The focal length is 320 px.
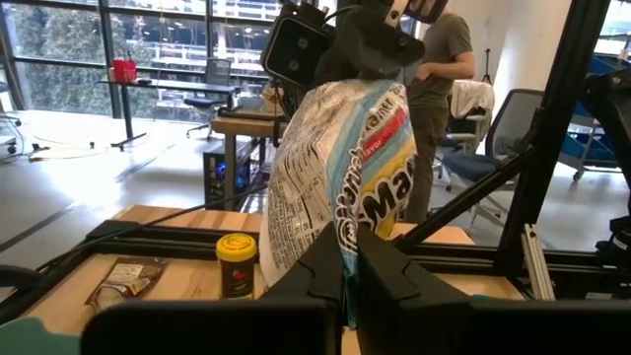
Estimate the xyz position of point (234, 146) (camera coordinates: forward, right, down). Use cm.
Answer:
(181.6, -47.4, -19.4)

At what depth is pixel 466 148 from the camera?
119.70 inches

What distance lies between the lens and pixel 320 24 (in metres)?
0.245

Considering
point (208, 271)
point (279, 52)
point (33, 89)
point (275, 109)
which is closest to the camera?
point (279, 52)

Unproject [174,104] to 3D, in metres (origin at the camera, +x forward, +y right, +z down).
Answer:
(4.148, -1.874, -0.999)

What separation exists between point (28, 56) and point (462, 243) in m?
5.432

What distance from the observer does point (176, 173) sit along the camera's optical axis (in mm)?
3192

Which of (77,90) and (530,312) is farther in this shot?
(77,90)

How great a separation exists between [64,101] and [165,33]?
5.424ft

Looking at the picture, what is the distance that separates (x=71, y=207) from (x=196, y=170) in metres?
1.153

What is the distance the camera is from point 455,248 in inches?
23.93

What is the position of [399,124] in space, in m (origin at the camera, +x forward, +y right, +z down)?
(0.131, 0.034, -0.023)

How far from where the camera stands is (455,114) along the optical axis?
318.4 centimetres

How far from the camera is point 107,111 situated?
13.811ft

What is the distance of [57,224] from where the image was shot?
7.078 feet

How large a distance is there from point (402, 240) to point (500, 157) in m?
2.315

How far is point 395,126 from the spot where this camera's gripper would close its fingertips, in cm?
5.1

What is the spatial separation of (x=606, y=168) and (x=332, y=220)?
5.457 meters

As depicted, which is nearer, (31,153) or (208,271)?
(208,271)

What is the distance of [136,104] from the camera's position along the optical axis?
4.140m

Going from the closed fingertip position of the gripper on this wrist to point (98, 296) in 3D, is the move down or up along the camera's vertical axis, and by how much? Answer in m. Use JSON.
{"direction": "down", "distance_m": 0.135}

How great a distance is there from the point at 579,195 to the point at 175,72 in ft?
16.424

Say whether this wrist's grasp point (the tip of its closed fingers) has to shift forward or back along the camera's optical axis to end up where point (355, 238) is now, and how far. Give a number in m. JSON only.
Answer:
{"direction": "back", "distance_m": 0.020}

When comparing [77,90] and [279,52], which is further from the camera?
[77,90]

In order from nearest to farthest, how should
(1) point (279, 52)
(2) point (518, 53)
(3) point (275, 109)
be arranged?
(1) point (279, 52) → (3) point (275, 109) → (2) point (518, 53)

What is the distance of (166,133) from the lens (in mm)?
4111

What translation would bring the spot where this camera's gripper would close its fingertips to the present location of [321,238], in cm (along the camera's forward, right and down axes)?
(-2.0, -0.9, -0.3)
